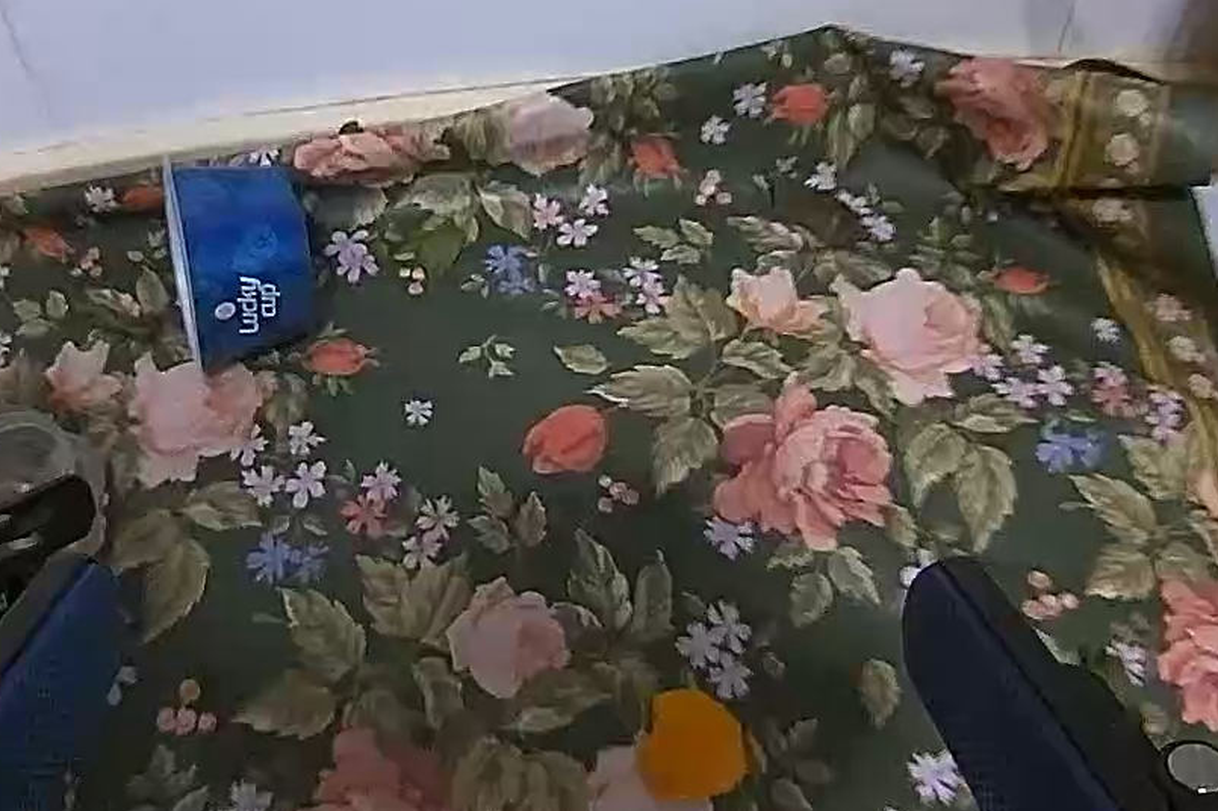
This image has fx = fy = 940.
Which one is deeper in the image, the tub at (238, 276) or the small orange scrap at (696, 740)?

The tub

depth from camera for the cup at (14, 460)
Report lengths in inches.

~11.9 in

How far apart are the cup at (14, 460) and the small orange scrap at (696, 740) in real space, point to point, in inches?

~9.8 in

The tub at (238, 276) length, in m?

~0.067 m

